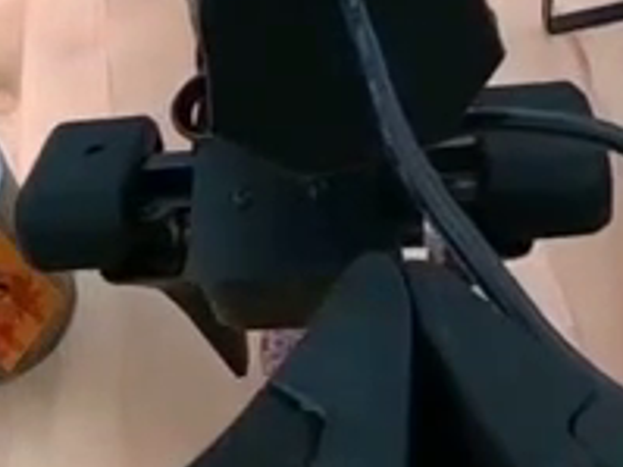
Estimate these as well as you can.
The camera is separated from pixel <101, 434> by 41.7 centimetres.
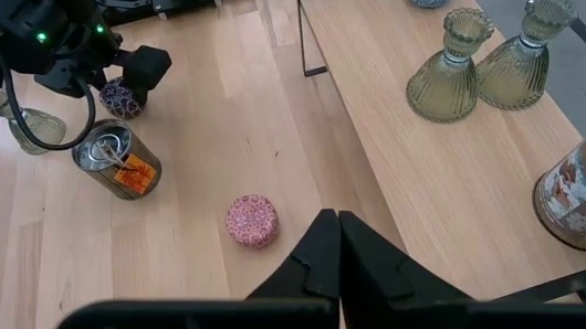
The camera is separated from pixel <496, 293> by 26.5 centimetres.
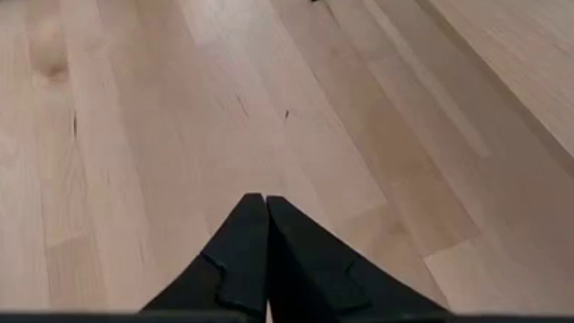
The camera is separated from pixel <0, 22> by 55.1 centimetres.
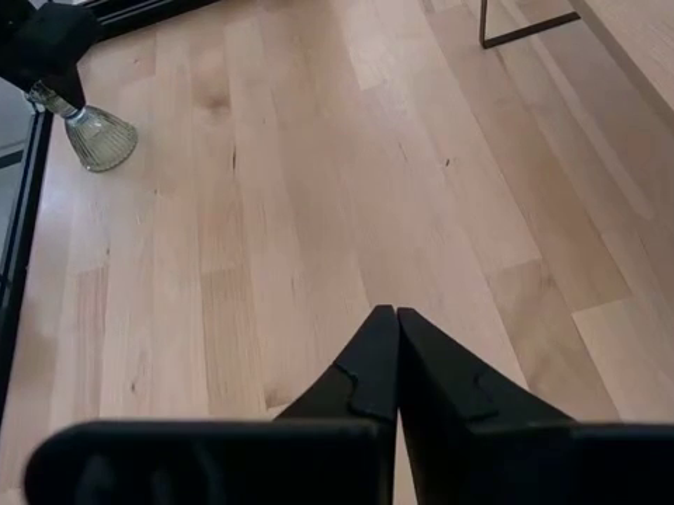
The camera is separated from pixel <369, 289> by 36.9 centimetres.
